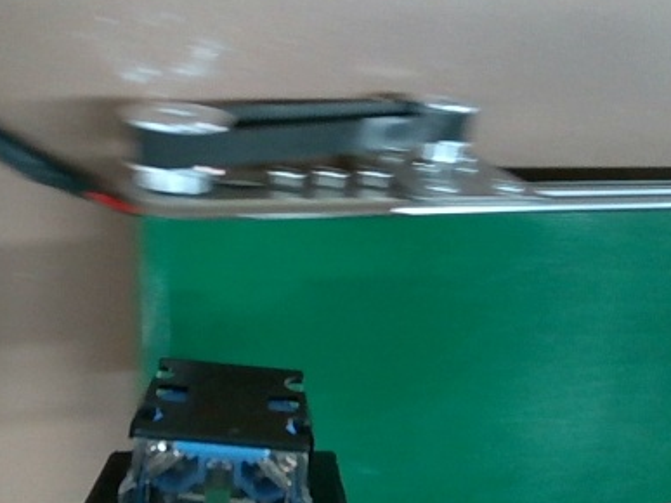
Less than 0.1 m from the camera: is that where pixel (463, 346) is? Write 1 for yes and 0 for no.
0

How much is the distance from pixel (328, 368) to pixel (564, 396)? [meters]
0.102 m.

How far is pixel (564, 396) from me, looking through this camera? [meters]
0.274 m.

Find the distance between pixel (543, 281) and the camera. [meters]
0.246 m.

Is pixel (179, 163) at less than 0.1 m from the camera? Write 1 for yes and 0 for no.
0

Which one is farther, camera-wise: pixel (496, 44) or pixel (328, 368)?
Pixel (496, 44).

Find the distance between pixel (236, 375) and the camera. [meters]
0.148 m.

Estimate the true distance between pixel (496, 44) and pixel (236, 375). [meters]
0.192 m.

